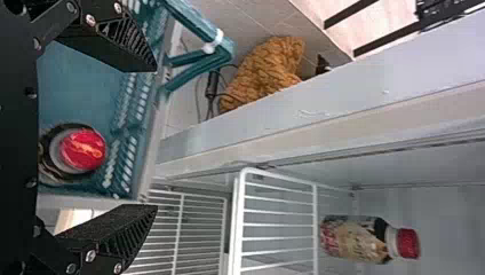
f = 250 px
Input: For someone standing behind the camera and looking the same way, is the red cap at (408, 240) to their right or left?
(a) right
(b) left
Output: (a) right
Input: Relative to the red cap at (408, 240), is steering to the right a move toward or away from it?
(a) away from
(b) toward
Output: (b) toward
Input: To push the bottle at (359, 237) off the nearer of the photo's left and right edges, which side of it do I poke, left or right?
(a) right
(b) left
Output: (b) left
